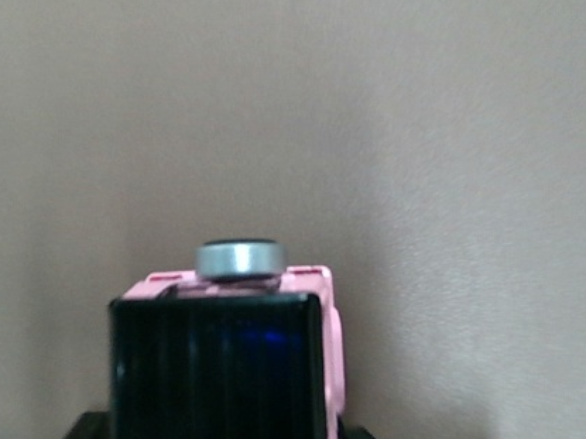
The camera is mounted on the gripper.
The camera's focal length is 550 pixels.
range to the spot at pixel 256,57 (centimeters) ... 16
camera distance the spot at pixel 38,390 minus the spot at pixel 130,295 (centimeters) ... 3
the spot at pixel 473,122 depth estimate (centimeters) ... 15
measured depth of the spot at pixel 398,403 (centimeters) ... 15
